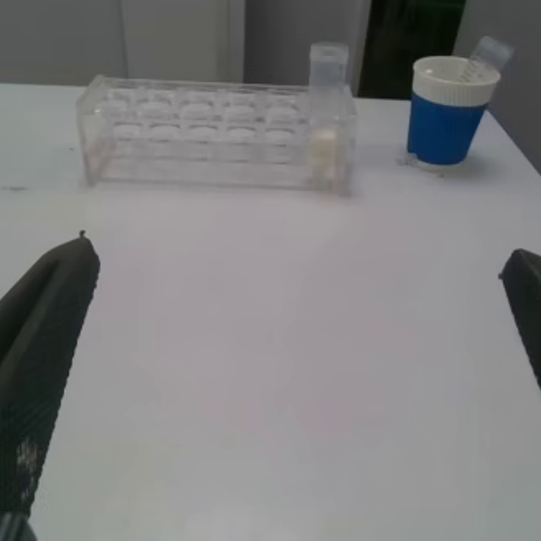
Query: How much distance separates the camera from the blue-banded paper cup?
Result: about 466 mm
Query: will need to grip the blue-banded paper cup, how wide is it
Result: about 63 mm
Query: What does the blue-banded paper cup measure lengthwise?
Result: about 102 mm
